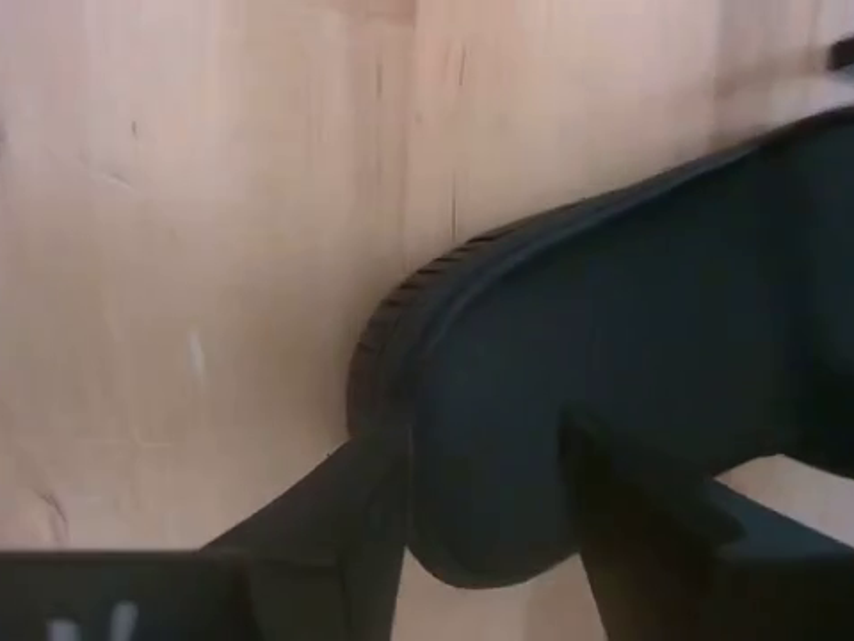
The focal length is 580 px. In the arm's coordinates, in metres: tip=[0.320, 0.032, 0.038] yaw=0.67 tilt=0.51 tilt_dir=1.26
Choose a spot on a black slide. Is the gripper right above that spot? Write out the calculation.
Black slide: at (749, 303)
Going straight down, the gripper lands at: (432, 394)
Offset right in the image ≈ 0.110 m
Offset up in the image ≈ 0.020 m
Image right, in the arm's axes = (cos(yaw), sin(yaw)) = (cos(0.67), sin(0.67)) = (0.784, 0.621)
Image up, in the arm's axes = (-sin(yaw), cos(yaw)) = (-0.621, 0.784)
Move = offset right × image right + offset up × image up = 0.110 × (0.784, 0.621) + 0.020 × (-0.621, 0.784) = (0.074, 0.084) m
Goal = tip + move = (0.320, 0.032) + (0.074, 0.084) = (0.394, 0.116) m
Length of the move = √(0.074² + 0.084²) = 0.112 m
Lined up (within 0.02 m)? 0.112 ≥ 0.02, so no
